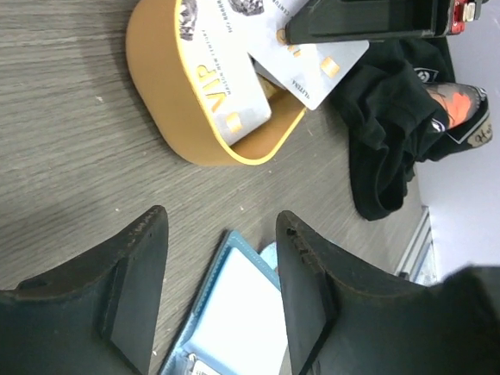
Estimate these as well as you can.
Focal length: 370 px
The card holder @ (x=240, y=307) sits 0.107 m from the gripper's fingertips.
